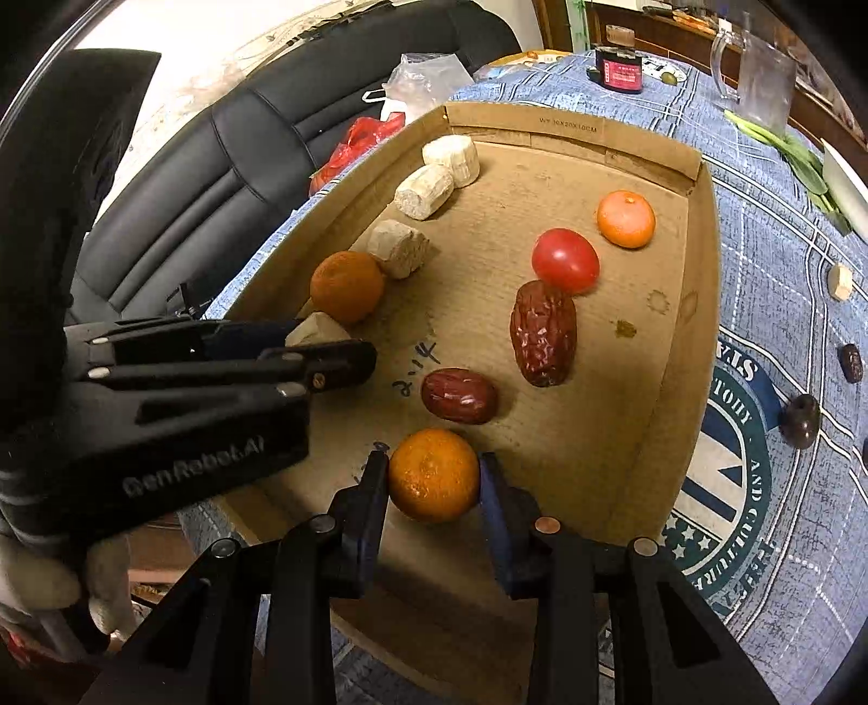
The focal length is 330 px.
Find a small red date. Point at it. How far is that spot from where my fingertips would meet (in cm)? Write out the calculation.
Where the fingertips would meet: pixel (432, 465), depth ~ 12.9 cm
Small red date: pixel (459, 395), depth ~ 12.2 cm
Ahead = object depth - fingertip depth = 12.2 - 12.9 = -0.7 cm
Right of the fingertips ~ 1.0 cm
Down from the fingertips ~ -2.9 cm
Total distance = sqrt(ahead**2 + right**2 + down**2) = sqrt((-0.7)**2 + 1.0**2 + (-2.9)**2) = 3.1 cm
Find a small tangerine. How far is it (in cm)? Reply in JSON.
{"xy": [625, 218], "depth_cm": 13.4}
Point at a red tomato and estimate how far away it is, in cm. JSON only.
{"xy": [566, 260], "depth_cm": 12.9}
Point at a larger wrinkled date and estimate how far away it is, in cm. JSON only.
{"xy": [543, 340], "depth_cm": 11.9}
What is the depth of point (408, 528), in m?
0.125
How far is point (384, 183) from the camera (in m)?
0.200
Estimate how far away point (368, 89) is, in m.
0.694
